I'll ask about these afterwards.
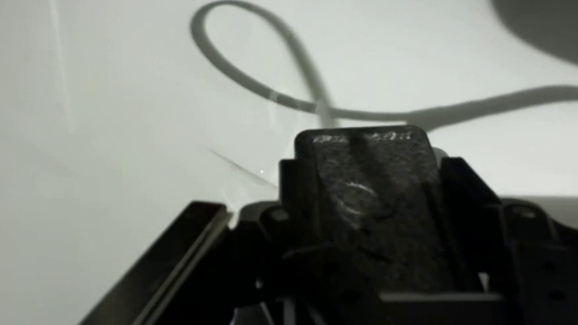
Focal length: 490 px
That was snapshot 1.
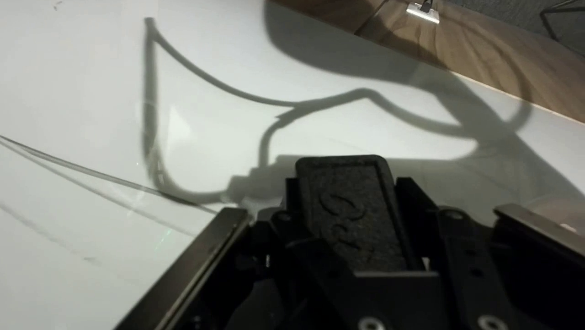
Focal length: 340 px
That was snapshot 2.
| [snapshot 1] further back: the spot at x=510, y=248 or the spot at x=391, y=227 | spot at x=391, y=227 |
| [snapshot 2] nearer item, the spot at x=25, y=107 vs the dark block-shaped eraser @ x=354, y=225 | dark block-shaped eraser @ x=354, y=225 |
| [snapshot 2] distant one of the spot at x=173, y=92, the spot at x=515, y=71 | spot at x=515, y=71 |
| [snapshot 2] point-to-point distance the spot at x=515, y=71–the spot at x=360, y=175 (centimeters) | 64.0 |
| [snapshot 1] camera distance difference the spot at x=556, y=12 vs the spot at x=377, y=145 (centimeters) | 26.1 |
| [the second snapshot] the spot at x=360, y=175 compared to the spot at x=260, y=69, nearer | spot at x=360, y=175 |
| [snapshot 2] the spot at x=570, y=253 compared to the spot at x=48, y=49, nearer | spot at x=570, y=253 |
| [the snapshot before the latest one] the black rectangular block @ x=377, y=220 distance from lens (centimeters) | 15.1 |
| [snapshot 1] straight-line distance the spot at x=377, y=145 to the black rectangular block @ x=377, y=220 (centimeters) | 3.1 |
